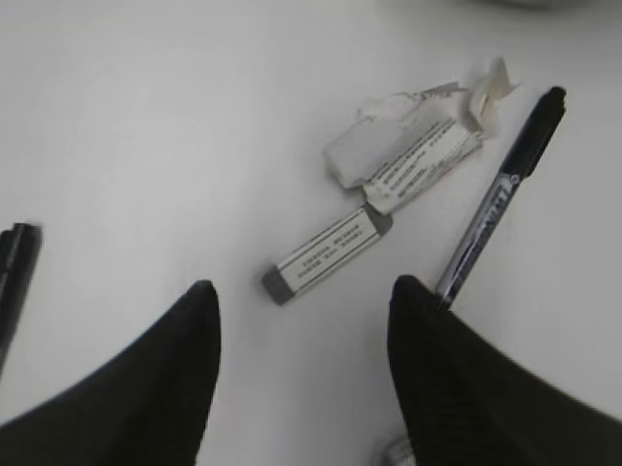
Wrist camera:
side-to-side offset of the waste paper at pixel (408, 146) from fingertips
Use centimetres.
4.2 cm right.

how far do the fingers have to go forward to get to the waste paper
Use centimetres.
Around 8.7 cm forward.

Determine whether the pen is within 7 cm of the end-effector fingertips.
no

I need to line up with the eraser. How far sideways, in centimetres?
0.9 cm right.

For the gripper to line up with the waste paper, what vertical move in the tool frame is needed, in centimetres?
Target offset 1.9 cm up.

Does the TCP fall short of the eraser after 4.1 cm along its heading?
yes

